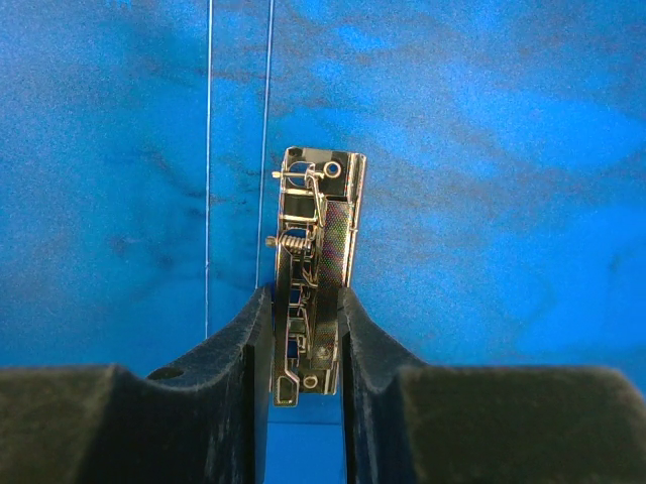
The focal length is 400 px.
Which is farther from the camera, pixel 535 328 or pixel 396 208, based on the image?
pixel 535 328

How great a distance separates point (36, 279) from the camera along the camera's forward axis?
0.145 metres

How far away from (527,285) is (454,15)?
10.7cm

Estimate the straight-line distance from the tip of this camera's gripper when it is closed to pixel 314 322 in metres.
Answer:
0.010

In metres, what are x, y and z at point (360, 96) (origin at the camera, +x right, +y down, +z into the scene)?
(0.012, -0.051, 0.135)

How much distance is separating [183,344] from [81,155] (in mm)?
79

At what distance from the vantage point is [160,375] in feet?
0.230

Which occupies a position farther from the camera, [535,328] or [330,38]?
[535,328]

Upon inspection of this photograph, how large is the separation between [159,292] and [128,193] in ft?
0.128

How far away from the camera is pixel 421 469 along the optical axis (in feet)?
0.102

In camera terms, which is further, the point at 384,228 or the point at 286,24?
the point at 384,228

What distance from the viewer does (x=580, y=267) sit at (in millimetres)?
162

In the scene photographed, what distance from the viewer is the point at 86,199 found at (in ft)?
0.451

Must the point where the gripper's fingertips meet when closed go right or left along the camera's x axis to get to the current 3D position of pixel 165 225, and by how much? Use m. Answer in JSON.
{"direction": "left", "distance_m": 0.052}

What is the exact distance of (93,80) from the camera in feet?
0.415

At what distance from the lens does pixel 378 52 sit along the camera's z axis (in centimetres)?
13.1

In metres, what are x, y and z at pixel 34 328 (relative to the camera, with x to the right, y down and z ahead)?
(-0.112, 0.032, 0.150)

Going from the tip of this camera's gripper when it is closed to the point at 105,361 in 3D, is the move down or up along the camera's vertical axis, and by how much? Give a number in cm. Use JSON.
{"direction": "down", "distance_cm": 2.7}

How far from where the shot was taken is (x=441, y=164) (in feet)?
0.473

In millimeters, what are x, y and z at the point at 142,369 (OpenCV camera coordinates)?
(-74, 51, 159)

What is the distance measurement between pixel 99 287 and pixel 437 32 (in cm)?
15.1

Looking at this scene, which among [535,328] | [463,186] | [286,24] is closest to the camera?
[286,24]

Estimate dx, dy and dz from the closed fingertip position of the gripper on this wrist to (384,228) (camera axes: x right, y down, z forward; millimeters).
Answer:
(28, -26, 1)

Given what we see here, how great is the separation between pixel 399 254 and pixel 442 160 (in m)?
0.038

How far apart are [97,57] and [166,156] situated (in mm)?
36

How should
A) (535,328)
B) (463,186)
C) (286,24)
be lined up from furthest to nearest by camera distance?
(535,328) > (463,186) > (286,24)

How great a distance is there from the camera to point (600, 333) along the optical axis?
17.2cm
